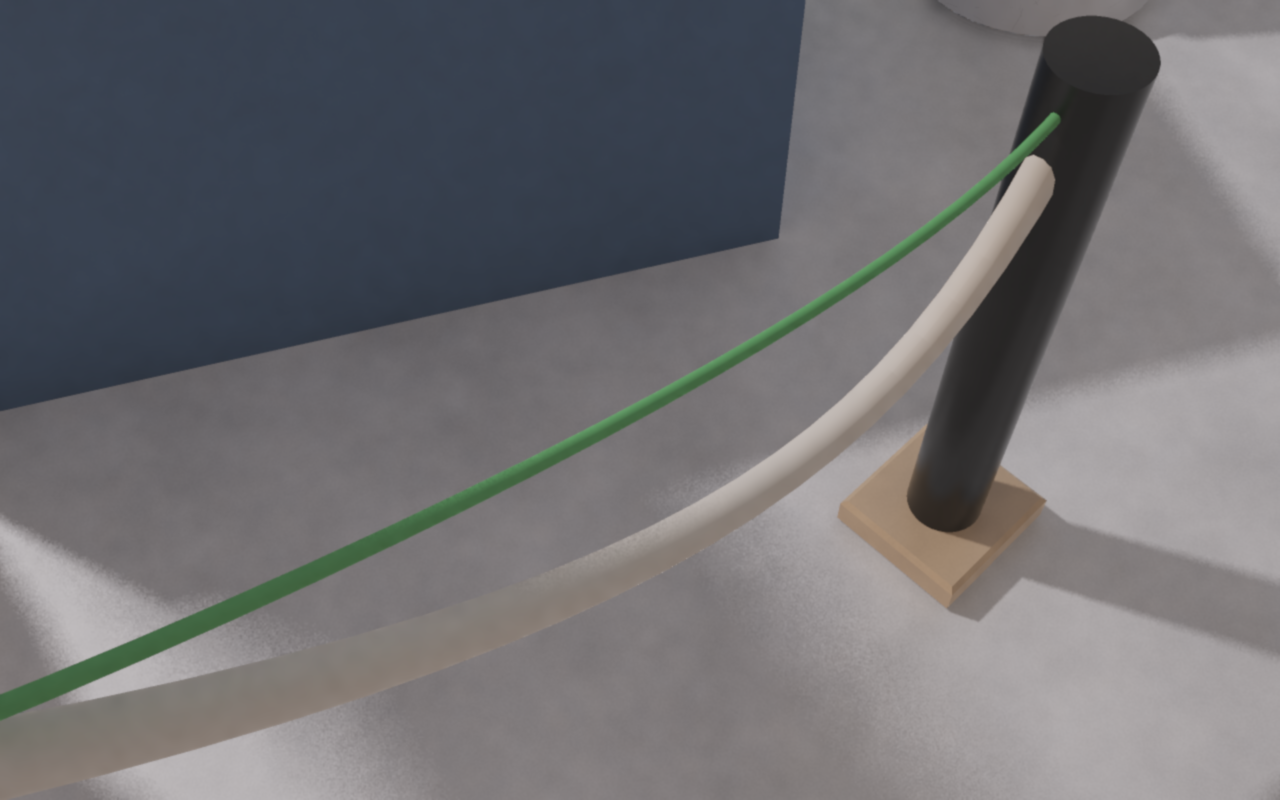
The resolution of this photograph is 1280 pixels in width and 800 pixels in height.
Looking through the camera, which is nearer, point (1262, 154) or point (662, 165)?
point (662, 165)

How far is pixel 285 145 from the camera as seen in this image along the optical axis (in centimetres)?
49.4

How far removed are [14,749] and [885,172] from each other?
0.521 meters

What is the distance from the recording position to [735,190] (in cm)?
58.3

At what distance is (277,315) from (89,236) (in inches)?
3.41

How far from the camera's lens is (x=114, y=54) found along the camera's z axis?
444mm

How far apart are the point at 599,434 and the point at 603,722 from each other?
254mm

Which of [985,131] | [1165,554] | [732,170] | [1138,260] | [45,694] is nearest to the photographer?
[45,694]

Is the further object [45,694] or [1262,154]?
[1262,154]

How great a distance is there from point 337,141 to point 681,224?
6.30 inches

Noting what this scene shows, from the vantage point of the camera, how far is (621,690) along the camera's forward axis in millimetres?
497

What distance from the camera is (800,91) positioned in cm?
67.1

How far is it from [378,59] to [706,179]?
157mm

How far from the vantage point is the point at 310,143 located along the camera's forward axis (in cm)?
49.7

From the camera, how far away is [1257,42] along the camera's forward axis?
0.688m

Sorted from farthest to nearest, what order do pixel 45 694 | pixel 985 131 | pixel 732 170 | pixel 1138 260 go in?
pixel 985 131, pixel 1138 260, pixel 732 170, pixel 45 694

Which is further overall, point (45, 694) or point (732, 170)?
point (732, 170)

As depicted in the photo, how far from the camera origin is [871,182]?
637mm

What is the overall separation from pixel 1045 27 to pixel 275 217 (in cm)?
39.7

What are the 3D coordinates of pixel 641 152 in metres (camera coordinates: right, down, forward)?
(0.001, -0.100, 0.548)

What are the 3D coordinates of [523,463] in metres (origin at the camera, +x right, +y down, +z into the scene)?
(-0.021, 0.012, 0.250)

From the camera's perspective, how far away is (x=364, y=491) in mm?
546

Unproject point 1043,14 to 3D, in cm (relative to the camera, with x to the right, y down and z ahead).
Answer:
(20.1, -19.2, 67.5)
